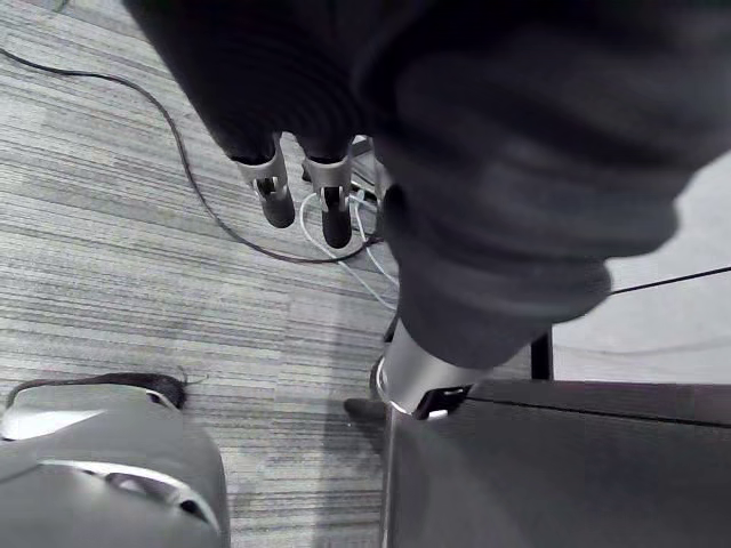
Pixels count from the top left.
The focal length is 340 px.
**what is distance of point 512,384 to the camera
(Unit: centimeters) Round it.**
about 25cm

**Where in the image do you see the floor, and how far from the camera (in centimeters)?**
113,285, 54cm

